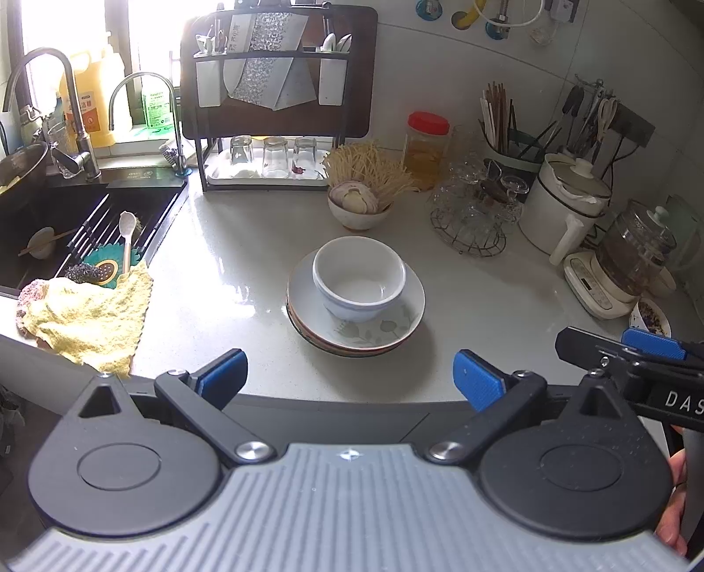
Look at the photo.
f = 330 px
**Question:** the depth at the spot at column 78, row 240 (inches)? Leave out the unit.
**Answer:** 21.4

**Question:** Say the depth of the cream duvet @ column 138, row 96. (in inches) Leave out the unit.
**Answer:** No cream duvet in this image.

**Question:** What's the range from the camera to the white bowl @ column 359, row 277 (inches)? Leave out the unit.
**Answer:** 19.6

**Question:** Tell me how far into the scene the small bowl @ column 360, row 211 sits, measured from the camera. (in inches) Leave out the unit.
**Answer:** 21.3

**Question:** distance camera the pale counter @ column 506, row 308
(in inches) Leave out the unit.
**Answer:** 20.7

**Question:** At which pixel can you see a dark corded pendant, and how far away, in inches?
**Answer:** No dark corded pendant visible.

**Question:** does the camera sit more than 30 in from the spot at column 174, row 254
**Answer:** No.

